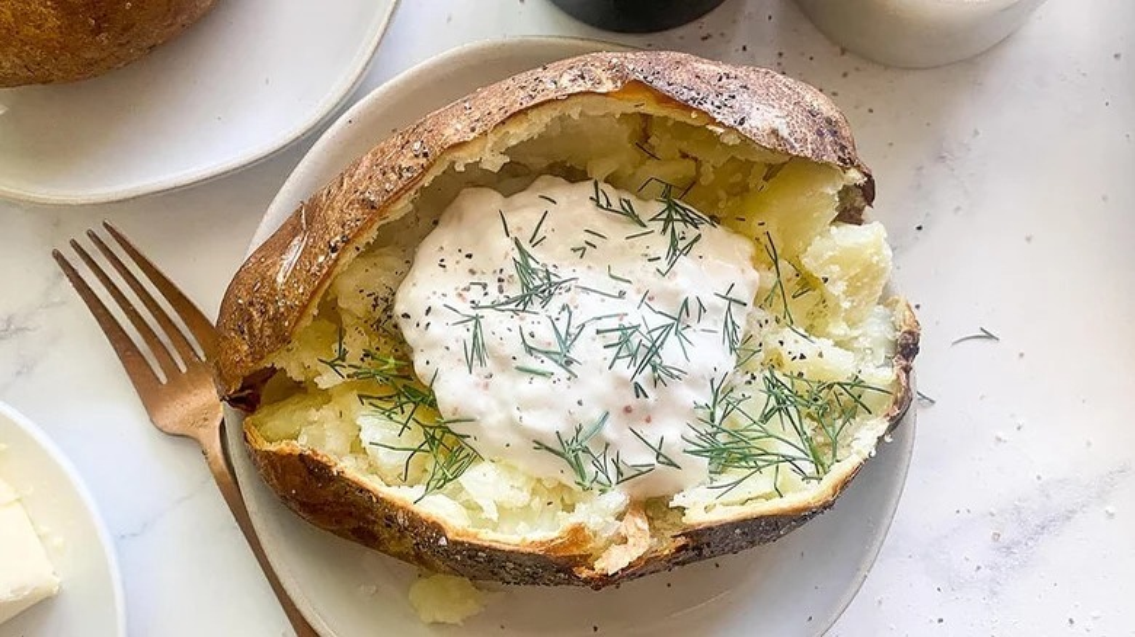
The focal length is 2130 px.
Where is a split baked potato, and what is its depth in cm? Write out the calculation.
Position in the image: (572, 483)
Endpoints: (229, 402), (886, 262)
Span in the image = √((886 - 229)² + (402 - 262)²) = 672 px
Actual span ≈ 15.1 cm
Distance = focal length × actual span / span in the image = 2130 × 15.1 / 672 = 47.9 cm
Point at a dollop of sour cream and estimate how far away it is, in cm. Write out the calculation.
Position in the image: (578, 330)
Endpoints: (400, 287), (732, 368)
Span in the image = √((732 - 400)² + (368 - 287)²) = 342 px
Actual span ≈ 7.6 cm
Distance = focal length × actual span / span in the image = 2130 × 7.6 / 342 = 47.3 cm
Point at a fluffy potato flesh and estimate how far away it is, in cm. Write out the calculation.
Position in the image: (779, 364)
Endpoints: (251, 416), (892, 303)
Span in the image = √((892 - 251)² + (416 - 303)²) = 651 px
Actual span ≈ 14.9 cm
Distance = focal length × actual span / span in the image = 2130 × 14.9 / 651 = 48.8 cm
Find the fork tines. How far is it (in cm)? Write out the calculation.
Position in the image: (159, 320)
Endpoints: (73, 239), (188, 364)
Span in the image = √((188 - 73)² + (364 - 239)²) = 170 px
Actual span ≈ 4.3 cm
Distance = focal length × actual span / span in the image = 2130 × 4.3 / 170 = 53.9 cm
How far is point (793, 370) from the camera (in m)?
0.485
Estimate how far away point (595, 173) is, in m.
0.492
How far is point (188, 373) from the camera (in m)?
0.538
